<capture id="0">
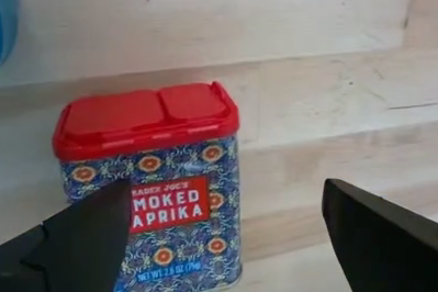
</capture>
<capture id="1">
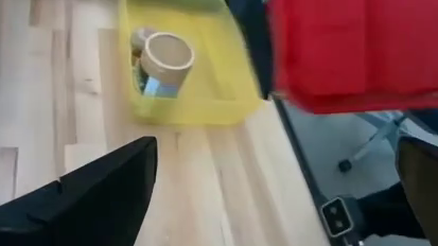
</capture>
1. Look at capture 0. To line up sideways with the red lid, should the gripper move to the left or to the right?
left
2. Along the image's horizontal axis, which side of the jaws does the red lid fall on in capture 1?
right
